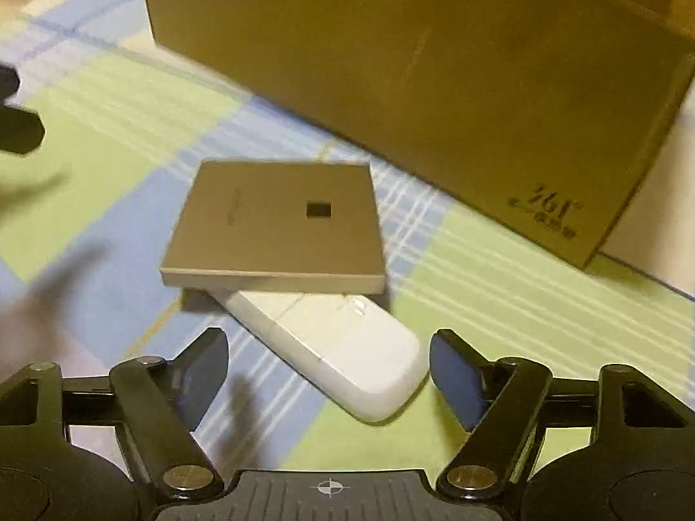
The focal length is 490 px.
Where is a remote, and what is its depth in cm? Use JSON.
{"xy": [342, 342], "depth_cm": 17.1}
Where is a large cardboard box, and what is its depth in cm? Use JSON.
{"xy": [504, 42], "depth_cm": 16.8}
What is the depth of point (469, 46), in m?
0.18
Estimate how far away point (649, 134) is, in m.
0.15
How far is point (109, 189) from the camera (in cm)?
24.0
